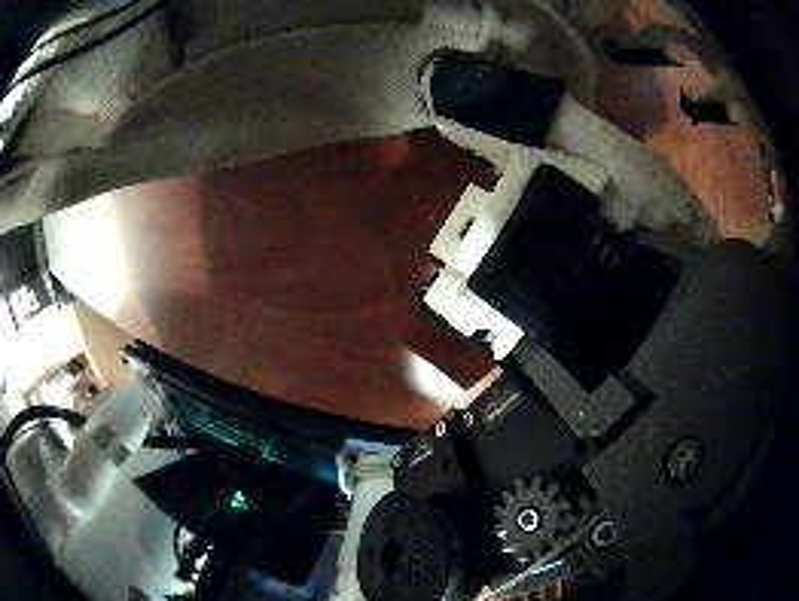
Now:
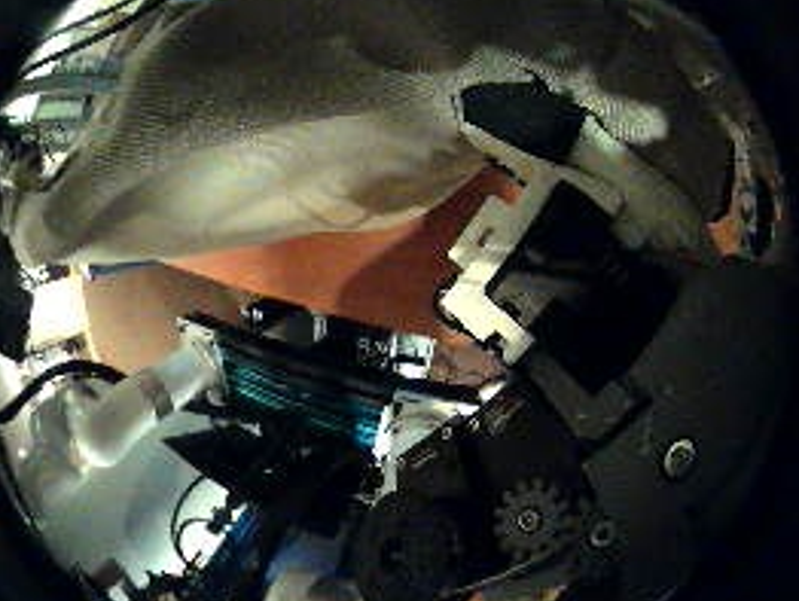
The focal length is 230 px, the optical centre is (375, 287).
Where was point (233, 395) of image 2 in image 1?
[190, 426]
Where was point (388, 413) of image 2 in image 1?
[343, 461]
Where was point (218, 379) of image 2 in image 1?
[169, 415]
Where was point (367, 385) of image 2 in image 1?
[313, 429]
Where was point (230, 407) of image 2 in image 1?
[192, 437]
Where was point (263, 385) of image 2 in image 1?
[210, 421]
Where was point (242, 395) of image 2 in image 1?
[199, 429]
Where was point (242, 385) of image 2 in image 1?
[193, 419]
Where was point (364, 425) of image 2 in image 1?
[321, 465]
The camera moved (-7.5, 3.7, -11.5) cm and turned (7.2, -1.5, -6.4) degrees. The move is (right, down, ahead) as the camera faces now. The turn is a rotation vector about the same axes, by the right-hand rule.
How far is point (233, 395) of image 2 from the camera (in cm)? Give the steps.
Same point in image 1: (190, 426)
Lens distortion: too large to triangulate
Depth by eye ≈ 40.8 cm
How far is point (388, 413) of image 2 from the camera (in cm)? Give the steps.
Same point in image 1: (343, 461)
Lens distortion: too large to triangulate
Depth by eye ≈ 31.7 cm
